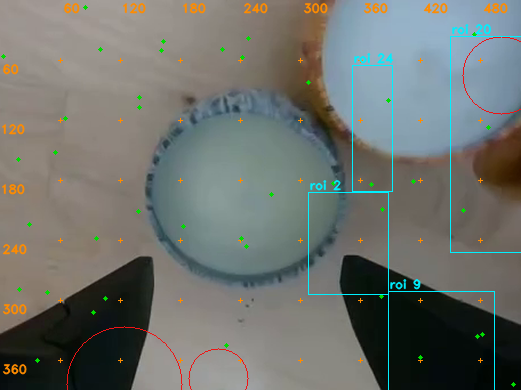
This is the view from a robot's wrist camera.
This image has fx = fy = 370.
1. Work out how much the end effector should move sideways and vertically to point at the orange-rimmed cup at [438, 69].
46 mm to the right, 56 mm up.
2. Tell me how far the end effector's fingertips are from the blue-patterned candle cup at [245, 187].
25 mm.
